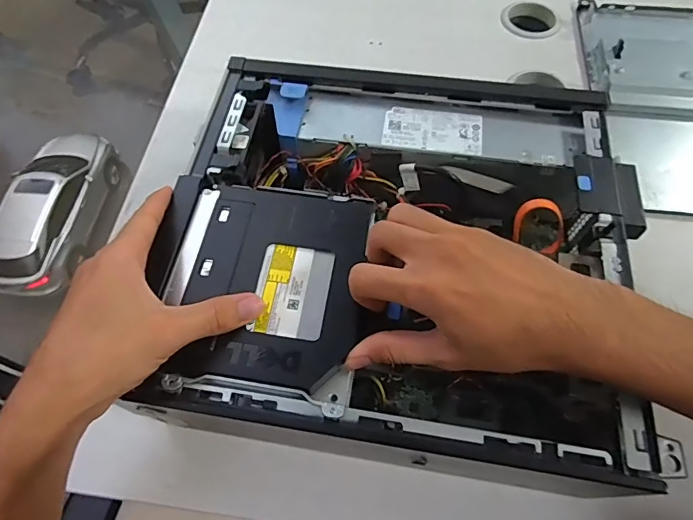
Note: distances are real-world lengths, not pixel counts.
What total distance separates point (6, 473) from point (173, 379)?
0.088m

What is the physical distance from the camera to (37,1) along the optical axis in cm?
169.1

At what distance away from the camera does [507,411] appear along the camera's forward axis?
1.097 feet

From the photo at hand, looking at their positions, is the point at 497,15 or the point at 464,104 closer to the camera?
the point at 464,104

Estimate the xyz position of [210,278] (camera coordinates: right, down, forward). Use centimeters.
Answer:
(-9.0, 1.2, 30.2)

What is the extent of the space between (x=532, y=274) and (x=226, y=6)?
0.525m

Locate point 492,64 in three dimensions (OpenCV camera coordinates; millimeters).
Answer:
(162, -218, 526)

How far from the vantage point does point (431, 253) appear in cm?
25.1

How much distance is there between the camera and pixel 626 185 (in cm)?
33.9

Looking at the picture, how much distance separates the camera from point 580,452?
0.838 feet

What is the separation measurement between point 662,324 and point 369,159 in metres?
0.229

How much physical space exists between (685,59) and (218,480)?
1.937 ft

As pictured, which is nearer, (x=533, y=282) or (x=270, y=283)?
(x=533, y=282)

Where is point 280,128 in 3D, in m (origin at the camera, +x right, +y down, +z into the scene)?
(-0.054, -0.108, 0.377)

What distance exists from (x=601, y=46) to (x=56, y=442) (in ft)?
1.997

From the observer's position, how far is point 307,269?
0.307 m

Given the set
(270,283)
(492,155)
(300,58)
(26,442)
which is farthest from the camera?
(300,58)

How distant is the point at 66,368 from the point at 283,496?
6.97 inches

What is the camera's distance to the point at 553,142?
14.49 inches

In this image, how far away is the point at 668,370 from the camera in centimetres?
23.2

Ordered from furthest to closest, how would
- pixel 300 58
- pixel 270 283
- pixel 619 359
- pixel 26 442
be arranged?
pixel 300 58, pixel 270 283, pixel 619 359, pixel 26 442

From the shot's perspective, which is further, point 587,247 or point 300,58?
point 300,58

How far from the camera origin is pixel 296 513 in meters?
0.319
